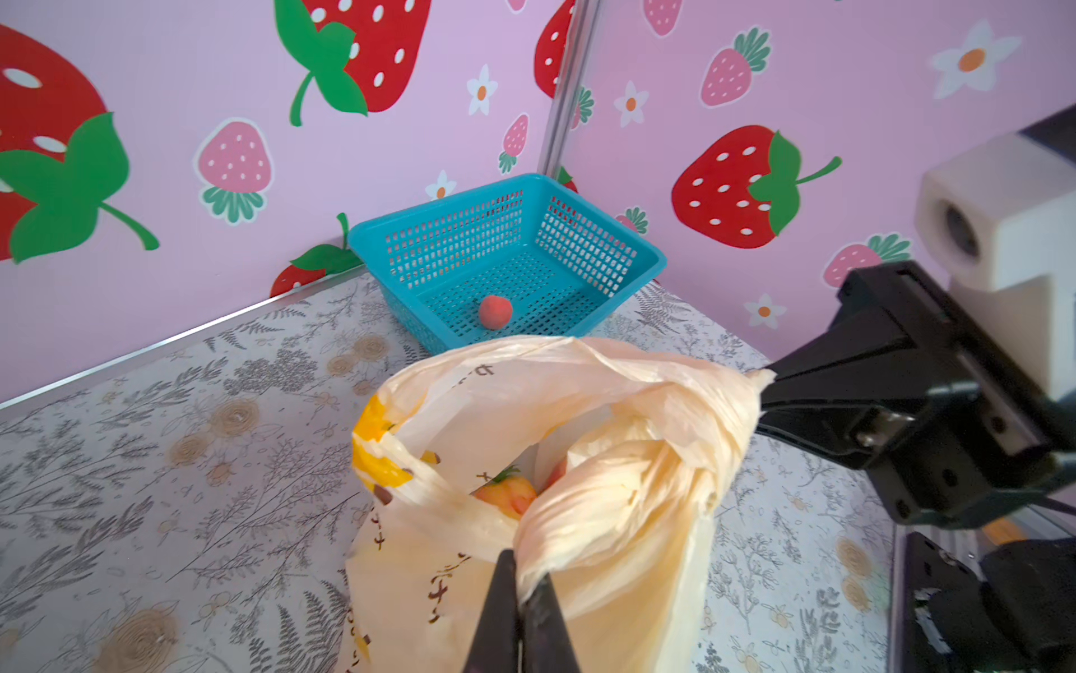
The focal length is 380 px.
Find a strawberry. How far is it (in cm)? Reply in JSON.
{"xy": [737, 190], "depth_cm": 59.5}
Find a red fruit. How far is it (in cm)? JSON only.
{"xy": [726, 82], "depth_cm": 54.7}
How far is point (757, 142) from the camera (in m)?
0.55
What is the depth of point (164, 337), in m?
0.42
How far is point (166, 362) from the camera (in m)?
0.39
